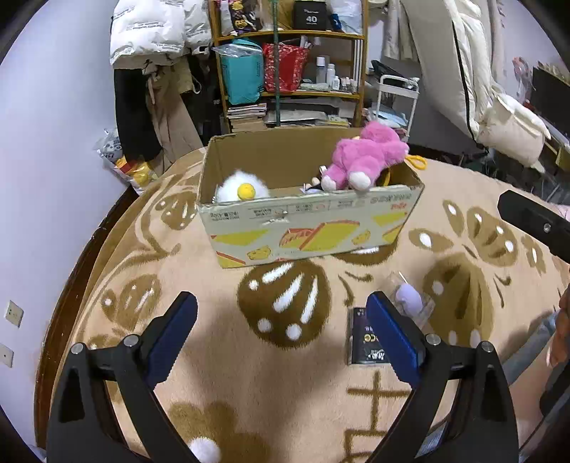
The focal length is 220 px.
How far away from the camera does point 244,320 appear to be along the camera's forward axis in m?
0.230

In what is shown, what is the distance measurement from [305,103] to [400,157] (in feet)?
3.175

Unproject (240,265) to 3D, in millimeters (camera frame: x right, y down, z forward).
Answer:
(-51, 41, 268)

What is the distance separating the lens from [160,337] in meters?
0.070

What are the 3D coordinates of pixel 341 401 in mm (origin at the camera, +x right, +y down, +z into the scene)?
(60, 172, 168)

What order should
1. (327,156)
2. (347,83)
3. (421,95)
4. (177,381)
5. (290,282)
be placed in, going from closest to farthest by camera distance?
(177,381) → (290,282) → (327,156) → (347,83) → (421,95)

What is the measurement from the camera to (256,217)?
0.204 meters

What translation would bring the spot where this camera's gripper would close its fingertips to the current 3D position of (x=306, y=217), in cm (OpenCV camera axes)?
(2.5, -5.0, 8.5)

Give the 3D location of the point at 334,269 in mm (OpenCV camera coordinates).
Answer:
(67, 47, 273)

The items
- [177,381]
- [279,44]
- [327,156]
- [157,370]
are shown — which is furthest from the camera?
[279,44]

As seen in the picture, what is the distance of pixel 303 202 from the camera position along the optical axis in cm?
19.7

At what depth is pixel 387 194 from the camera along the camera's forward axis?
208 millimetres

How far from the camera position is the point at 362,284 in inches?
10.12

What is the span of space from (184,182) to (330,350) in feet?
1.349

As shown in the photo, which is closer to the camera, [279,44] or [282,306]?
[282,306]

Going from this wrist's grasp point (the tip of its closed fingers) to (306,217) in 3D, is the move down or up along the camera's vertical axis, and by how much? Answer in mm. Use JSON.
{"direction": "up", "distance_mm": 50}

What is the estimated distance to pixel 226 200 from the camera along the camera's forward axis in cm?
19.8

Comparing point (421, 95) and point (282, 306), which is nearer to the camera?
point (282, 306)

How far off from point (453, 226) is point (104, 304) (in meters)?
0.595

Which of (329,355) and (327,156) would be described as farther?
(327,156)

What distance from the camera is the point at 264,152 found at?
30.5 centimetres

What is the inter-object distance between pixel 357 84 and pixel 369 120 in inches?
8.56

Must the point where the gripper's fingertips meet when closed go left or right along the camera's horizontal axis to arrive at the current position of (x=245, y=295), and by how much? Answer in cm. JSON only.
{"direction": "left", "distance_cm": 4.3}

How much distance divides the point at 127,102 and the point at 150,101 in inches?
4.41

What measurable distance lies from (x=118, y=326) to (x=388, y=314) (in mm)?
319

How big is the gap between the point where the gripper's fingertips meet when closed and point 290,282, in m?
0.133

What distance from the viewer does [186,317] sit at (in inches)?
3.78
